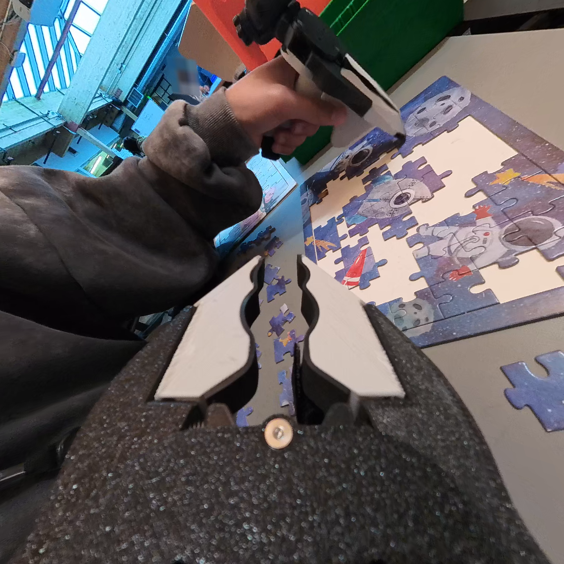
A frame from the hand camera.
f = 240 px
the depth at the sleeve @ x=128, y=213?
roughly 31.8 cm
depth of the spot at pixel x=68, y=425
roughly 23.7 cm
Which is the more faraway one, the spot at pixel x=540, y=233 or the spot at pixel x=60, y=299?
the spot at pixel x=60, y=299
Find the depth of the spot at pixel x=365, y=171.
roughly 29.5 cm
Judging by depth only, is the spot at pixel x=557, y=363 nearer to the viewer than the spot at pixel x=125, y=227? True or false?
true
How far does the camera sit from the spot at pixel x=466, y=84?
roughly 25.1 cm
